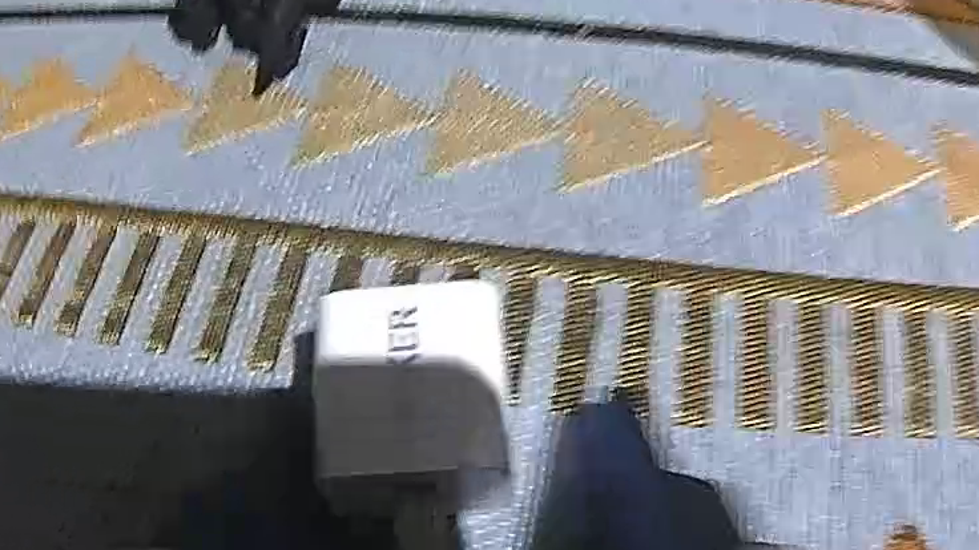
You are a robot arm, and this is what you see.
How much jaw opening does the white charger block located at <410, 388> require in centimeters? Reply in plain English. I'd estimate 2.6 cm.
